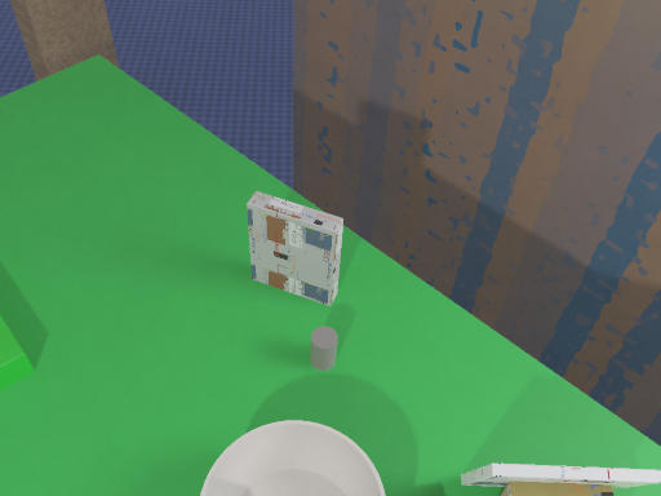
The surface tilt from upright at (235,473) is 16°.
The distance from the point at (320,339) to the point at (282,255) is 2.9 in.
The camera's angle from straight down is 42°.
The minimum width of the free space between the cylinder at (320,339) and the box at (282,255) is 1.6 in.
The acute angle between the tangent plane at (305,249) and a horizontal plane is 90°.
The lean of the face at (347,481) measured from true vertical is 22°.
